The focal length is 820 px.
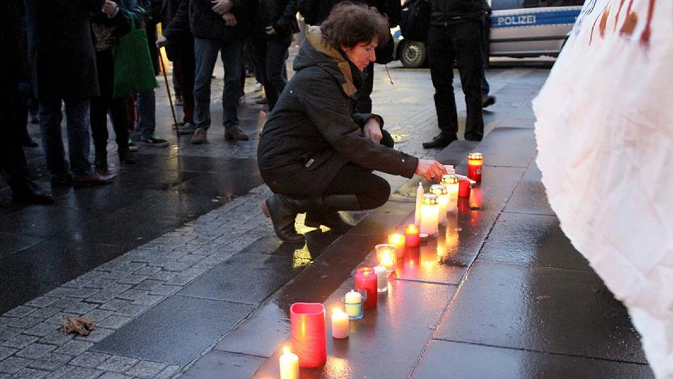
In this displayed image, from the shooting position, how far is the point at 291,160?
497 cm

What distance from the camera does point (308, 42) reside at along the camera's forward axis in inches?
192

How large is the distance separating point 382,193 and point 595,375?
93.6 inches

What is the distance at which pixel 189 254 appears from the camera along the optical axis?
16.7ft

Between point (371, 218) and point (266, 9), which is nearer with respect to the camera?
point (371, 218)

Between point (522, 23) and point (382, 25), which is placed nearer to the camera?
point (382, 25)

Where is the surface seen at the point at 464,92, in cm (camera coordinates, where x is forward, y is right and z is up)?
(768, 121, 91)

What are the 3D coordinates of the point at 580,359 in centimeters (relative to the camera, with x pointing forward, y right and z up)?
(311, 93, -65)

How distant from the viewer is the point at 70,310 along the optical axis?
422 centimetres

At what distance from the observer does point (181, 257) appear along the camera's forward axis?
16.5 feet

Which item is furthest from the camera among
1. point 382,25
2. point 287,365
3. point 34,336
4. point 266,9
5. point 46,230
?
point 266,9

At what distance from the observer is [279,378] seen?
307 centimetres

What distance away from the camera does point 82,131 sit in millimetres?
6820

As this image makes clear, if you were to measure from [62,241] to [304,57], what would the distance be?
6.80 ft

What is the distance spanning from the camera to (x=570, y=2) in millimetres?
14648

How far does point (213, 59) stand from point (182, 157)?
1274 millimetres

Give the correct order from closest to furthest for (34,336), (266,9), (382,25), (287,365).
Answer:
(287,365) → (34,336) → (382,25) → (266,9)

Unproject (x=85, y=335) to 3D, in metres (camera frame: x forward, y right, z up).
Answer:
(3.89, -1.20, -0.70)

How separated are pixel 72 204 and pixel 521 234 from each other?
11.7ft

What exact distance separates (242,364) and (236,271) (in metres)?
1.37

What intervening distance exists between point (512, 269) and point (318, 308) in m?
1.37

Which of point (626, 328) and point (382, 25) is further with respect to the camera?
point (382, 25)

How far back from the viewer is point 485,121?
9227 millimetres
